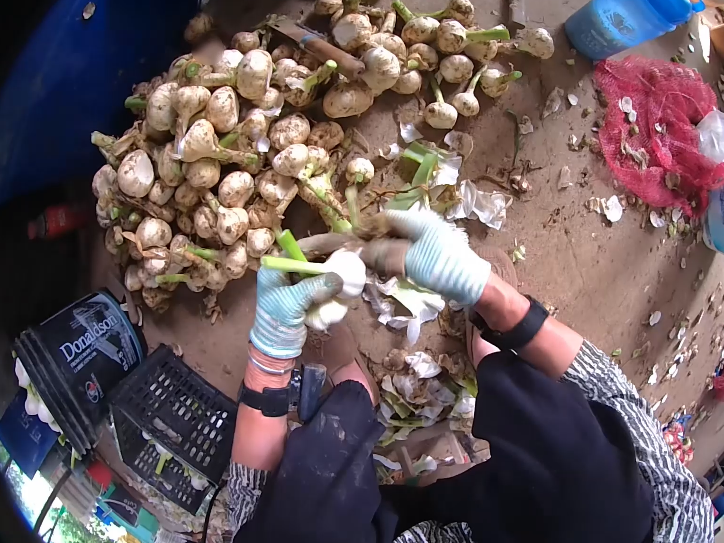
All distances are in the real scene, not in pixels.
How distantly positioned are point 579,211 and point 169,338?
2.950 feet

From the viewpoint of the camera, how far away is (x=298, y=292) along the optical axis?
0.264 meters

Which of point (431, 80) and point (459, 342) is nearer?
point (431, 80)

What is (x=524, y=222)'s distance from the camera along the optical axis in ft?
1.363

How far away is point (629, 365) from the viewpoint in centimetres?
47.1

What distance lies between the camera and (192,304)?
52.7 centimetres

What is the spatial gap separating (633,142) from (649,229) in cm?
18.5

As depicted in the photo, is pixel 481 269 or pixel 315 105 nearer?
pixel 481 269

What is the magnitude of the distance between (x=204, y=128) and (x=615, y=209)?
65.0 centimetres

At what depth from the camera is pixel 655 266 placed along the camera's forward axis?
39.1 centimetres

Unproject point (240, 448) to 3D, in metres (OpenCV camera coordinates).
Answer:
(-0.143, 0.194, 0.262)

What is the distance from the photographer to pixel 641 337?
1.449 ft

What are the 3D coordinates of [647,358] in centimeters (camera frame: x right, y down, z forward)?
(74.2, 22.9, 46.0)

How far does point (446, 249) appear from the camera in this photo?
24.4 cm

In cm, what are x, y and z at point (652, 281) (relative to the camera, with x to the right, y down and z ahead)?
(63.6, 1.6, 40.2)

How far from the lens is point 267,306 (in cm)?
26.4

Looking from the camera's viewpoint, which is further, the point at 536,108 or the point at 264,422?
the point at 536,108

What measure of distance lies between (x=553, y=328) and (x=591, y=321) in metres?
0.351

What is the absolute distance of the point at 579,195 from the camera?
15.18 inches

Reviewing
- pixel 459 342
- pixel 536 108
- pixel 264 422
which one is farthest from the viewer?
pixel 459 342

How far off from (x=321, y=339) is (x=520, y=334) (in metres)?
0.323

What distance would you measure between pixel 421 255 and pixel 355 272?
0.218 feet

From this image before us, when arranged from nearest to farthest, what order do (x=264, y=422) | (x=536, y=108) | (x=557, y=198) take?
(x=264, y=422) < (x=536, y=108) < (x=557, y=198)
